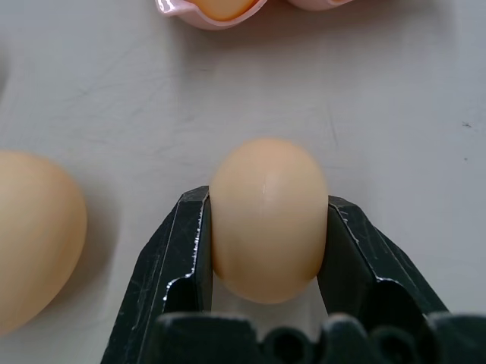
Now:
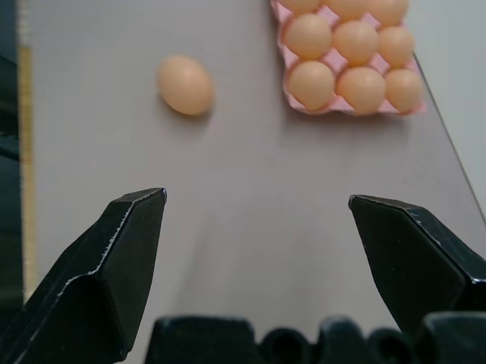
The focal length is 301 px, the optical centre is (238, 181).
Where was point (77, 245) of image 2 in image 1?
on the gripper
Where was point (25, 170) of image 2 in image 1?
out of view
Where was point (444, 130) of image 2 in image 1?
out of view
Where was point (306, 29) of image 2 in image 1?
out of view
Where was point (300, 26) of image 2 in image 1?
out of view
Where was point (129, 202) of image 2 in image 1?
on the gripper
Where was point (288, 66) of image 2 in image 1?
out of view
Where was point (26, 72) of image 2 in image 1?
out of view
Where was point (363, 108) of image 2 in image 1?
out of view
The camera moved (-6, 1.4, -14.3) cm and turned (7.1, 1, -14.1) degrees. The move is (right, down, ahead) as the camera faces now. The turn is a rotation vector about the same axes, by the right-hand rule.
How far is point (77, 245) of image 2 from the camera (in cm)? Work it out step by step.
Match in image 1: it moves with the camera, so can't triangulate
Estimated depth ≈ 6.2 cm
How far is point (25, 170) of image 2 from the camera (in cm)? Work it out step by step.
Match in image 1: out of view, so can't triangulate
Estimated depth ≈ 19.8 cm
